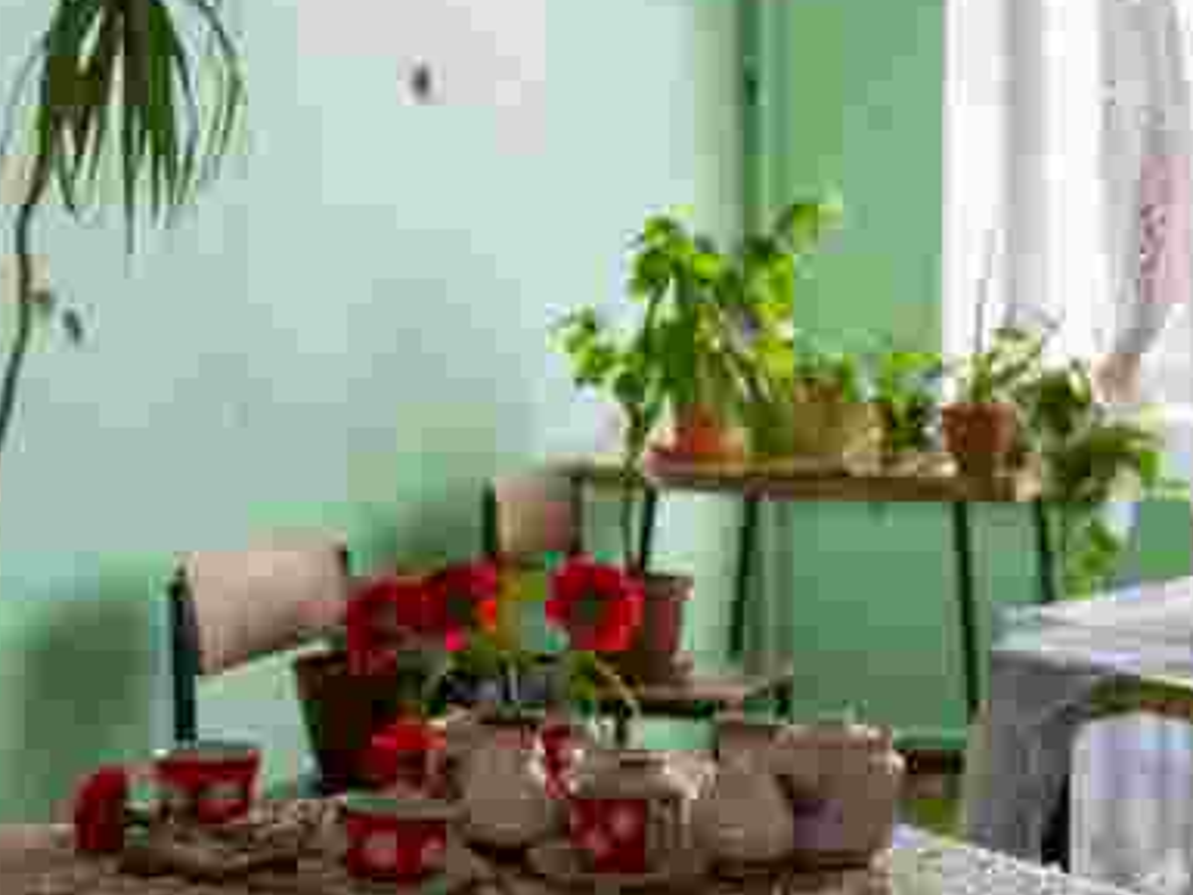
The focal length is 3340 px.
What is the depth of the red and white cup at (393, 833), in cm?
246.1
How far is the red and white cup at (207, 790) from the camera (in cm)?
265.2
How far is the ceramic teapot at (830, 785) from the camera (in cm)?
258.0
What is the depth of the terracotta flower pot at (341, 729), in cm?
437.9
